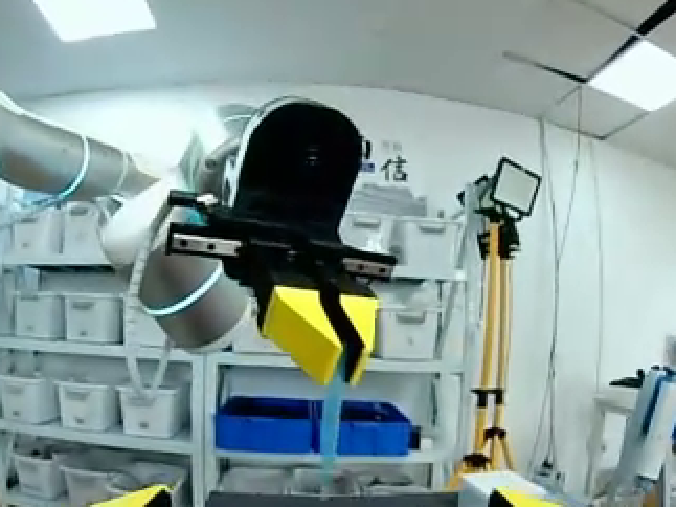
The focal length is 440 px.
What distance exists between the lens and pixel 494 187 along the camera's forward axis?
177.2 centimetres

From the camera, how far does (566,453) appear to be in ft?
7.936

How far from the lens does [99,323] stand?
6.065ft

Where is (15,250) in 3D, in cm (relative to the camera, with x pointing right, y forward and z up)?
(-163.7, 183.0, 10.0)

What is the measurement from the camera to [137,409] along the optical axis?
1.763 m

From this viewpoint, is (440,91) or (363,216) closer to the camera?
(363,216)

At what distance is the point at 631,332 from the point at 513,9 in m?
2.290

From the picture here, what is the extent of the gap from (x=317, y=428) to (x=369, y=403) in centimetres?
57.1

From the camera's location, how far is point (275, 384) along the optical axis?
2.333 m

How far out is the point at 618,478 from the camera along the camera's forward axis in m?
0.384

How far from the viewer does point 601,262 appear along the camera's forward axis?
2.716 metres

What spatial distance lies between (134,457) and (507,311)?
2105 millimetres

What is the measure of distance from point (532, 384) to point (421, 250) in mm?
1249

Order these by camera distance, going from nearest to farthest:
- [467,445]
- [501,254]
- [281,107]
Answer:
[281,107] → [467,445] → [501,254]

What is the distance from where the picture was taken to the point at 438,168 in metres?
2.681

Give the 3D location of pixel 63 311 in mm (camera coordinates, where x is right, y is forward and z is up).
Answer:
(-1366, 1888, -228)

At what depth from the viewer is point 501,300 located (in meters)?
2.190

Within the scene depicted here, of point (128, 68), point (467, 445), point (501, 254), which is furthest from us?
point (128, 68)

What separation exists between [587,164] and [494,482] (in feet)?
9.650

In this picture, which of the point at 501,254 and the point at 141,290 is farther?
the point at 501,254

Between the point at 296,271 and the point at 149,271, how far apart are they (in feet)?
0.661

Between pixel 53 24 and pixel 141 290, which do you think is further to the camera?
pixel 53 24

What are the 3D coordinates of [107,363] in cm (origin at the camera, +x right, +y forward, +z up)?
(-129.9, 218.7, -56.9)
